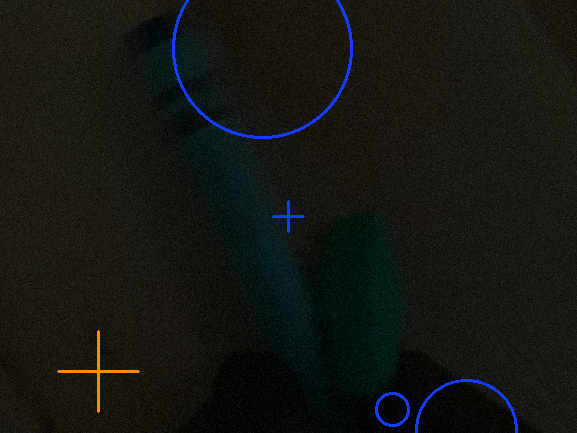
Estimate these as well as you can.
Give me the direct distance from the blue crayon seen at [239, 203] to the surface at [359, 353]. 2.2 cm
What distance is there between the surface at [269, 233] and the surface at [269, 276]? 0.5 cm
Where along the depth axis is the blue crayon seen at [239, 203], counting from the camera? 8.8 cm
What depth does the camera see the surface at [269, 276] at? 8.8 cm
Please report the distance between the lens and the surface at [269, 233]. 8.8 cm
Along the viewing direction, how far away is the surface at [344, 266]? 8.8 cm
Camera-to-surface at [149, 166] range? 9.1 cm
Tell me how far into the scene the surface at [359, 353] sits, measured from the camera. 8.7 cm
